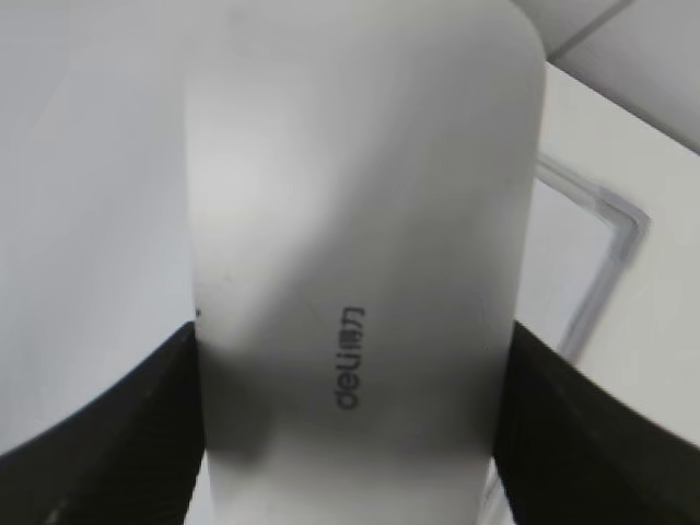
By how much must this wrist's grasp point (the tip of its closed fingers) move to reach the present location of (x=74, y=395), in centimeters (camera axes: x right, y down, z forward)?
(-17.8, 7.3, 22.8)

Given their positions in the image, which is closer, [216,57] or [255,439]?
[216,57]

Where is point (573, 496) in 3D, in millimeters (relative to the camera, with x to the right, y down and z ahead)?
(31, 36, 76)

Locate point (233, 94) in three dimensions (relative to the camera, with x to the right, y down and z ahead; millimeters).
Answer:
(-19, -24, 88)

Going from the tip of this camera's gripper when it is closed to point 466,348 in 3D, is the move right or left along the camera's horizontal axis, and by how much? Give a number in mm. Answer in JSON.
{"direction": "right", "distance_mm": 23}

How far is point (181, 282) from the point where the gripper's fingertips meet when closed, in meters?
0.270

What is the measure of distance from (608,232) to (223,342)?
1.232ft

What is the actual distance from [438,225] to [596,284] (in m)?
0.353

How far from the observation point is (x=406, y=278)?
0.314ft

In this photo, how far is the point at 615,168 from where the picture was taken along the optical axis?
16.23 inches

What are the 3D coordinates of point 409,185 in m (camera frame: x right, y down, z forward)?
(0.010, -0.010, 0.091)

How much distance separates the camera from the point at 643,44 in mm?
417

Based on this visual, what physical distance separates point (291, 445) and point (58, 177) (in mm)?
326

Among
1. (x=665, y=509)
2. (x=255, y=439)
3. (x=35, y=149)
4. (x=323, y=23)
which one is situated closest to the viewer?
(x=665, y=509)

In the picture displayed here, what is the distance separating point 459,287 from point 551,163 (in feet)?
1.122

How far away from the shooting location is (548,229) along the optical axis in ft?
1.318

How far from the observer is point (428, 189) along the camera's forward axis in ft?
0.300

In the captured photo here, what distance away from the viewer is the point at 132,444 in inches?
3.00

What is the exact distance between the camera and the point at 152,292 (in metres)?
0.362

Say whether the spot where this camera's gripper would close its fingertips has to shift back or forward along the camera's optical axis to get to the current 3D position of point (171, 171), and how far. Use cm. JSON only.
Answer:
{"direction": "forward", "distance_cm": 25.1}

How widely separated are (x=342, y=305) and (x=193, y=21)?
35.4 centimetres

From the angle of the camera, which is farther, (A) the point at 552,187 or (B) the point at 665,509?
(A) the point at 552,187

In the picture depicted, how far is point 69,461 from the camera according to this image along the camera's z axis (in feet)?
0.229

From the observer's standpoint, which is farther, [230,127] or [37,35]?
[37,35]

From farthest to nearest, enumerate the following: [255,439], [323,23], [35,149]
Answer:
1. [35,149]
2. [255,439]
3. [323,23]

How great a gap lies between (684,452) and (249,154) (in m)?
0.076

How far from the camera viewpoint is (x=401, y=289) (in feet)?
0.316
